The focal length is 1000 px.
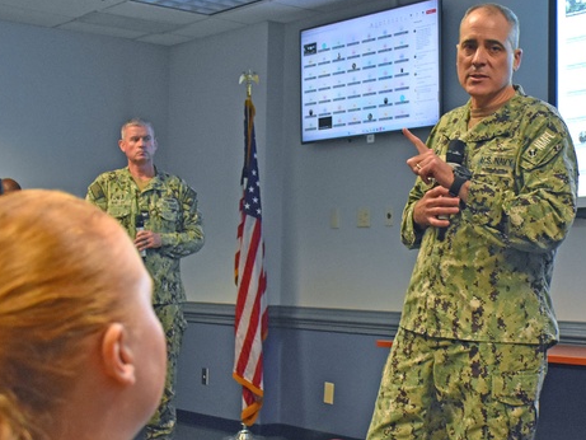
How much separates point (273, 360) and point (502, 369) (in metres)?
3.34

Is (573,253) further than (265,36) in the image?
No

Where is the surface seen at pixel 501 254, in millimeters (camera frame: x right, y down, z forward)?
(542, 90, 2566)

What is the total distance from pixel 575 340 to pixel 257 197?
79.5 inches

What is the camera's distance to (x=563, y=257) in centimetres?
431

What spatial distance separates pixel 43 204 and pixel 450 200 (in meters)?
1.81

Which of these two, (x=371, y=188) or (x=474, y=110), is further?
(x=371, y=188)

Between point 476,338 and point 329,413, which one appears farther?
point 329,413

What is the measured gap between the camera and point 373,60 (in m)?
5.18

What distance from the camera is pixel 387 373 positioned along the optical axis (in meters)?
2.67

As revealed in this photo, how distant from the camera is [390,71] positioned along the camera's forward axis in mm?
5067

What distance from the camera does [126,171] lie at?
5267 millimetres

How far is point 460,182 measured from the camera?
8.32 ft

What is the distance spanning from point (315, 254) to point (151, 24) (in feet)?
5.76

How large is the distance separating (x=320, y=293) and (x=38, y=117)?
2.08m

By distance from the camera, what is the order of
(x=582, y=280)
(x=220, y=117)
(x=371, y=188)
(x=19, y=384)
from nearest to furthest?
1. (x=19, y=384)
2. (x=582, y=280)
3. (x=371, y=188)
4. (x=220, y=117)

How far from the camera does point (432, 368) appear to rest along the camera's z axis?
2593mm

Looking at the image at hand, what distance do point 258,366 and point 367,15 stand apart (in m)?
1.95

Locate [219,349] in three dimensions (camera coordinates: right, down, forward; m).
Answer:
(-0.44, 0.78, 6.09)

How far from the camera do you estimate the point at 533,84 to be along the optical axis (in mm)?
4400

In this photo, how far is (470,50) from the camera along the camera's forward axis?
8.98 feet

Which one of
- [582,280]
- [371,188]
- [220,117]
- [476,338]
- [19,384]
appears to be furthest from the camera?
[220,117]

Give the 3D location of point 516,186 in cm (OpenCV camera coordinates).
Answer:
(59, -9, 261)
